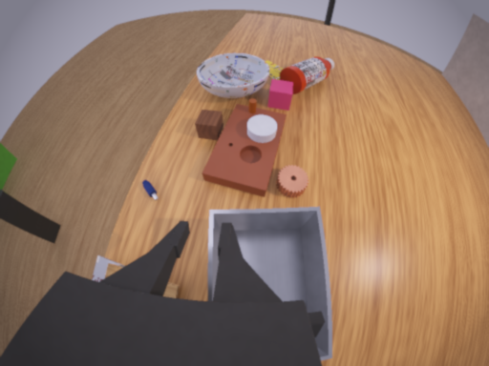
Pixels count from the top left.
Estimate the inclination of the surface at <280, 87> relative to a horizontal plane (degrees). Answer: 2 degrees
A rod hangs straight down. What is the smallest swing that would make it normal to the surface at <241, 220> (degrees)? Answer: 90 degrees
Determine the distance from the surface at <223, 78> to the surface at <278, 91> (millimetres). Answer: 136 mm
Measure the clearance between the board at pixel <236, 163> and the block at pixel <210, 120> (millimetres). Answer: 7 mm
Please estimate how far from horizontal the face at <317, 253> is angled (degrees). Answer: 90 degrees
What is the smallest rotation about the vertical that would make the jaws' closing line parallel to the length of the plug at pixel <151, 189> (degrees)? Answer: 46 degrees
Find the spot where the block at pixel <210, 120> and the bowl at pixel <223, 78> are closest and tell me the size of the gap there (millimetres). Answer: 41 mm
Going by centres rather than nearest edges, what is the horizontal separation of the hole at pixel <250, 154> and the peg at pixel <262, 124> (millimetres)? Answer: 44 mm
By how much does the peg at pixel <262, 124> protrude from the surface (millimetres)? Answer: 14 mm
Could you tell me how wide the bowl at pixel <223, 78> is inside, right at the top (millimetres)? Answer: 126 mm
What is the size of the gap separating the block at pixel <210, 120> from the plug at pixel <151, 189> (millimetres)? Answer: 102 mm
